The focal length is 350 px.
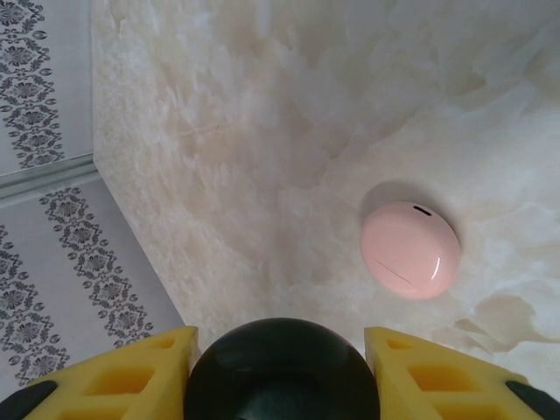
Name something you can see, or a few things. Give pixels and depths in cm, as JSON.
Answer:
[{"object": "pink case", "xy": [410, 249], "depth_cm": 15.8}, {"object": "round black charging case", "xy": [280, 377], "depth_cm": 7.2}]

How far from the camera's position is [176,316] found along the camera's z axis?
0.653m

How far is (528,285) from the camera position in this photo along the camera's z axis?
14.3 cm

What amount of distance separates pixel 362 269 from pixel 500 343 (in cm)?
7.9

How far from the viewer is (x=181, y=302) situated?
54.8 cm

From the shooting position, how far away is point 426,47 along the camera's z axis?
13.8 centimetres

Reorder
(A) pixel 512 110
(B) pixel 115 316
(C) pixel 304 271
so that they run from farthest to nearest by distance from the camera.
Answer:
(B) pixel 115 316 → (C) pixel 304 271 → (A) pixel 512 110

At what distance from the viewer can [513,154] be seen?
0.129 m

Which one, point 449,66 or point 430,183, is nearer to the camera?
point 449,66

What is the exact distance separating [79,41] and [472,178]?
0.500 metres

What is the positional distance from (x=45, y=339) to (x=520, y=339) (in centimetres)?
64.9

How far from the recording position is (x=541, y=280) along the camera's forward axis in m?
0.138

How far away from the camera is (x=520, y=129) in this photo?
12.5cm

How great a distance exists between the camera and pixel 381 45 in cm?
15.1

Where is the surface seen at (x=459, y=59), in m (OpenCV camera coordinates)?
(0.069, -0.059, 0.130)

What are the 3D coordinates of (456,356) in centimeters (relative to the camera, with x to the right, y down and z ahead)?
(3.7, 3.0, 7.3)

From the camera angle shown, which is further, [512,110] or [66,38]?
[66,38]

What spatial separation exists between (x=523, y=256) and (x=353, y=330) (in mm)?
131
